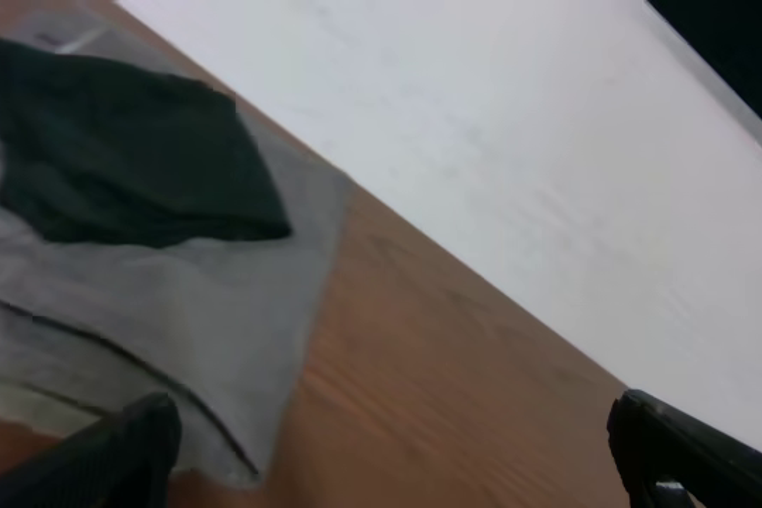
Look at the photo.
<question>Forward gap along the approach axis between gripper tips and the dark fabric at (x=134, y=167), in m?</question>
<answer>0.185 m in the pointing direction.</answer>
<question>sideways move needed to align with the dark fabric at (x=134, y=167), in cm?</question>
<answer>Roughly 15.0 cm left for the dark fabric at (x=134, y=167).</answer>
